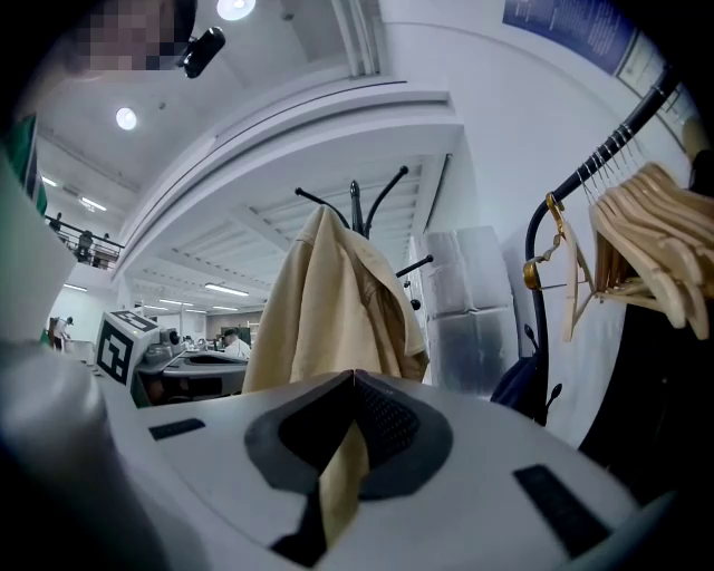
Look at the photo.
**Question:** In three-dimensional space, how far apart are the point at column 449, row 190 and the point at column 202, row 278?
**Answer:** It comes to 14 ft.

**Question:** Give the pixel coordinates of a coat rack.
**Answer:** column 356, row 206

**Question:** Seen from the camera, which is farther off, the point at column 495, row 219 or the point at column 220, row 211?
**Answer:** That would be the point at column 220, row 211.

